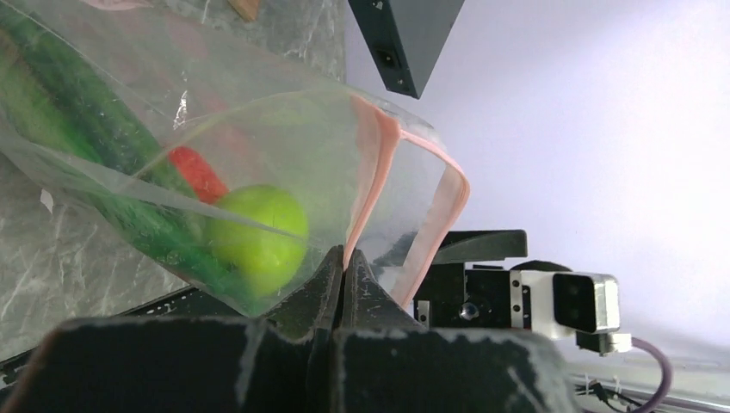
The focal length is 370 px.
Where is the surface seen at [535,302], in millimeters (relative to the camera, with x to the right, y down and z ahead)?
(139, 76, 300)

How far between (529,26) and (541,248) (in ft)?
1.397

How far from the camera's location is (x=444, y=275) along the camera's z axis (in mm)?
320

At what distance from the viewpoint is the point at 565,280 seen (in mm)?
289

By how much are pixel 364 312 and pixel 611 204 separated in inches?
29.93

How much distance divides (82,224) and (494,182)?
67.2cm

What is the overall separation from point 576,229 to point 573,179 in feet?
0.317

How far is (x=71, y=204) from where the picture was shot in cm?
29.3

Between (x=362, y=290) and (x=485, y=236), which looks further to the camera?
(x=485, y=236)

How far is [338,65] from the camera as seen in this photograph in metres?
0.775

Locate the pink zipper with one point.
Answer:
(380, 155)

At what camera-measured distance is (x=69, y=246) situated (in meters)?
0.304

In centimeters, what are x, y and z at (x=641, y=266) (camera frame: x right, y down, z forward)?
(51.6, 10.7, 68.3)

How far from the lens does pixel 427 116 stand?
780 mm

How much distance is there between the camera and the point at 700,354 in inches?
26.45

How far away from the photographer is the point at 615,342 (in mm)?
261

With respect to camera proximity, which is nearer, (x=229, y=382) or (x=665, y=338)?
(x=229, y=382)

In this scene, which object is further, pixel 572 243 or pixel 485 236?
pixel 572 243
